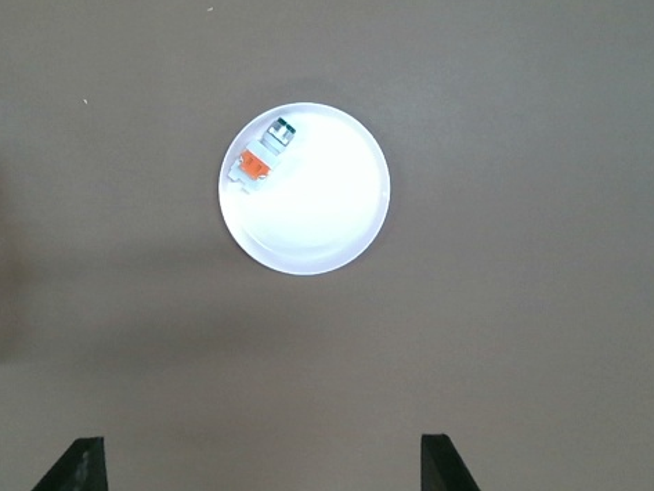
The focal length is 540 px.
Distance from point (338,365) to the plate at (322,216), in cm? Format: JSON

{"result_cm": 17.5}

How far does the plate at (322,216) lie from the point of view of this shot, in cm? Format: JSON

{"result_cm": 59.7}

Camera-to-point (386,259) range, in cm? Format: JSON

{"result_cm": 60.8}

Let me know the depth of point (235,342). (in cm) Format: JSON

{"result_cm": 61.2}

